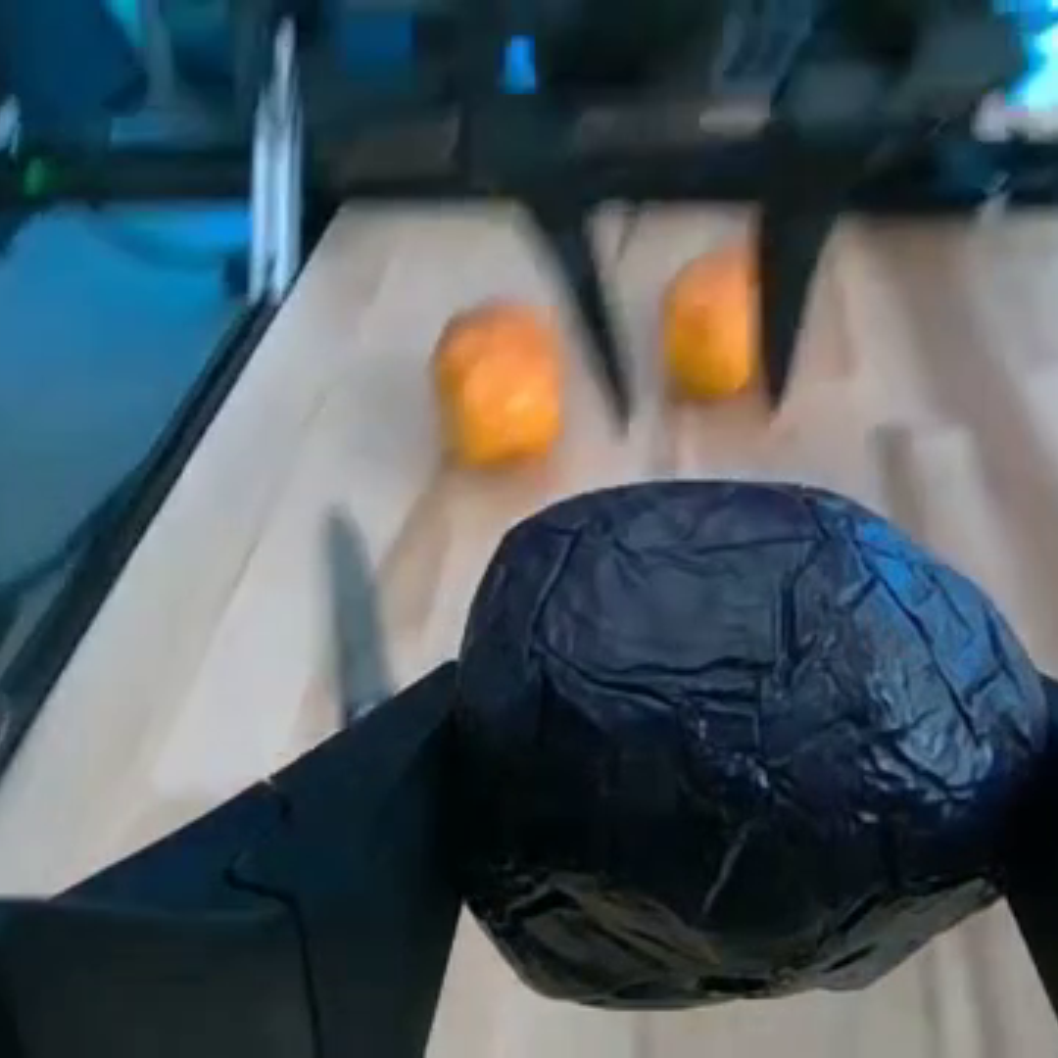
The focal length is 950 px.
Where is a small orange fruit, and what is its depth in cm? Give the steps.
Pixel: (495, 357)
Edges: (436, 383), (559, 383)
Span in pixels = 559 - 436 = 123 px
Actual span ≈ 5.3 cm
Distance from the camera = focal length * actual span / span in pixels = 950 * 5.3 / 123 = 40.9 cm
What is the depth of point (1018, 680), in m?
0.086
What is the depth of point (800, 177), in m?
0.243
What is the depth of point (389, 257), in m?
0.576
